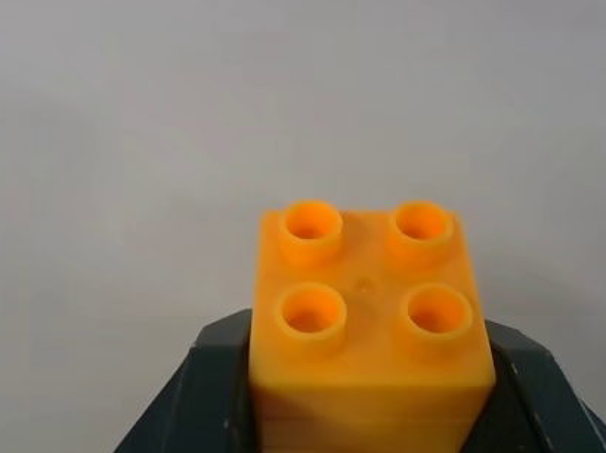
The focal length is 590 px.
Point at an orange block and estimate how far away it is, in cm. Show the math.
Pixel: (371, 344)
Opposite edges: (252, 346), (489, 346)
Span in the image = 489 - 252 = 237 px
Actual span ~ 3.1 cm
Depth = focal length * actual span / span in the image = 590 * 3.1 / 237 = 7.7 cm
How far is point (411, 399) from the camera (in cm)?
7.4
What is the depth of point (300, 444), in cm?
8.4
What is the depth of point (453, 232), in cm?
8.3
